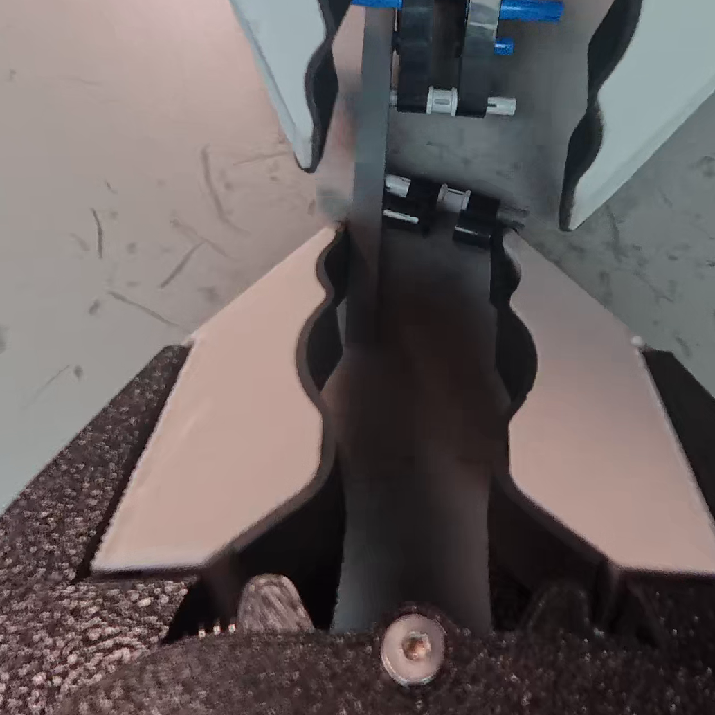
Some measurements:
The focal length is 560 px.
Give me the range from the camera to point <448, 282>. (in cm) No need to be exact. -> 15 cm from the camera.
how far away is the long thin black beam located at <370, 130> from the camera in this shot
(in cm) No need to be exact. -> The depth is 15 cm.
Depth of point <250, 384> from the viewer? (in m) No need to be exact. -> Looks like 0.09 m.
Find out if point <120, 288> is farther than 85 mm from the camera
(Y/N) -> Y
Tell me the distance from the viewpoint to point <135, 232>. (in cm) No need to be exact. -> 16 cm, roughly.
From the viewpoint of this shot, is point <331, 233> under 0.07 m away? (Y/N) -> N
